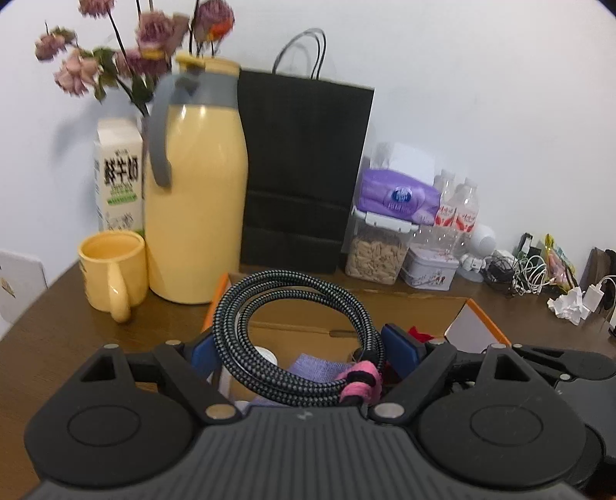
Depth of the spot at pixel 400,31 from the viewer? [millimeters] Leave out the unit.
426
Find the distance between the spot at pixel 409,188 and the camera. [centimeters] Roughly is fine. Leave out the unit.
43
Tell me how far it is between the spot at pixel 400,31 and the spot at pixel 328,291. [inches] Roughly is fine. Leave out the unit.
23
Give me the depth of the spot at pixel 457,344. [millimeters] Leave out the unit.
349
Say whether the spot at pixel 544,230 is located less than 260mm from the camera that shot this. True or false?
false
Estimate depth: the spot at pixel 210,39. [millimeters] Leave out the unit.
250
